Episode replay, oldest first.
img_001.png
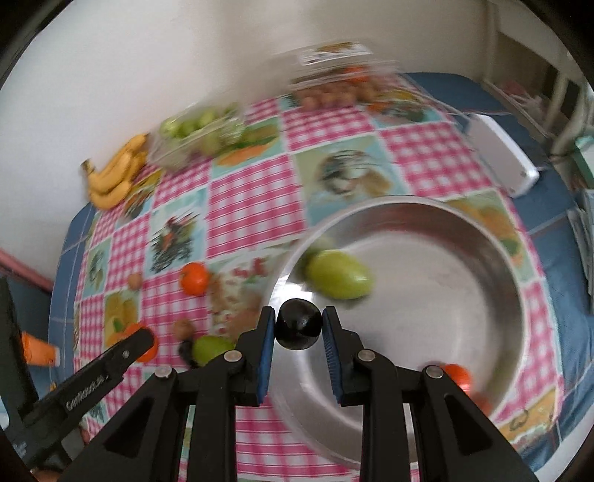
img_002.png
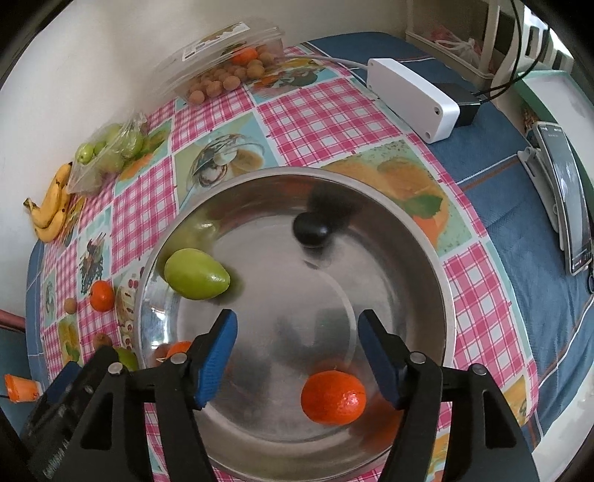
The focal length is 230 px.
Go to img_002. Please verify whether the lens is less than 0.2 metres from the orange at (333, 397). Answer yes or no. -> yes
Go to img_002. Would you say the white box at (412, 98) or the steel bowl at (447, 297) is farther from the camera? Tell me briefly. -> That's the white box.
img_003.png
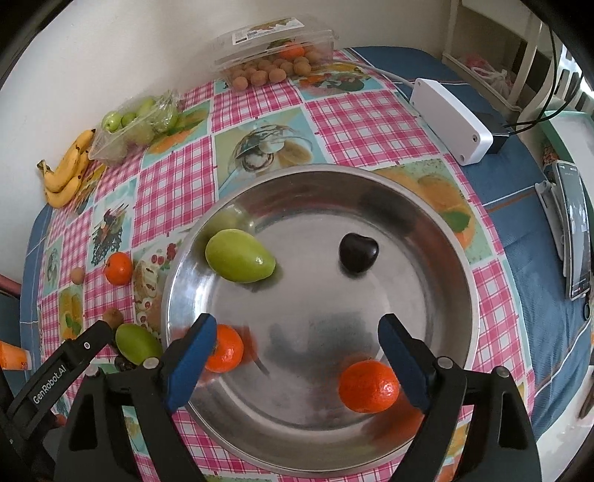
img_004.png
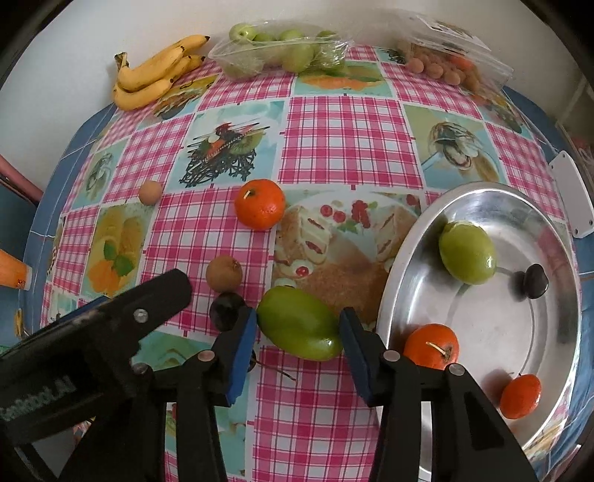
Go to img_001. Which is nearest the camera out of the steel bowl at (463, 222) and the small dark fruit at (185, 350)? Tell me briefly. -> The nearer one is the steel bowl.
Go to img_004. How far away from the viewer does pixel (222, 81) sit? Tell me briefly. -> About 0.259 metres.
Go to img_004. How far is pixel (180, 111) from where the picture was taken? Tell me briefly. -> Estimated at 0.246 metres.
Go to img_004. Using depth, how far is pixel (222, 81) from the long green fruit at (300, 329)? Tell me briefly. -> Straight line: 0.354 metres.
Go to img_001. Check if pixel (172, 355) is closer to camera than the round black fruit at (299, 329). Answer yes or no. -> no
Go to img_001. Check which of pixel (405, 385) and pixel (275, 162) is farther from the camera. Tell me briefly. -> Pixel (275, 162) is the more distant one.
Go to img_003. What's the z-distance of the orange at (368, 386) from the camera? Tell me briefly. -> I'd say 0.116 metres.
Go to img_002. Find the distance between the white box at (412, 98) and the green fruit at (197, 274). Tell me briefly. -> Just about 0.252 metres.
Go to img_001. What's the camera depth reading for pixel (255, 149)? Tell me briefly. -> Its depth is about 0.313 metres.
